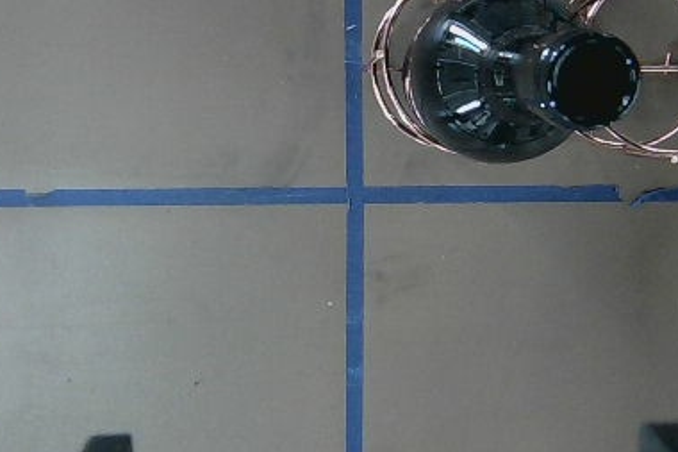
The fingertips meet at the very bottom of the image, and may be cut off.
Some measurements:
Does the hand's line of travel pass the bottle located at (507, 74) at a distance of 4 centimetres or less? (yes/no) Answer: no
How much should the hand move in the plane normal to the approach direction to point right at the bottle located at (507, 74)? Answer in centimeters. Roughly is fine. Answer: 5 right; 7 up
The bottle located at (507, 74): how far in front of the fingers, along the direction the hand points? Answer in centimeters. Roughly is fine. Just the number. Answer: 12
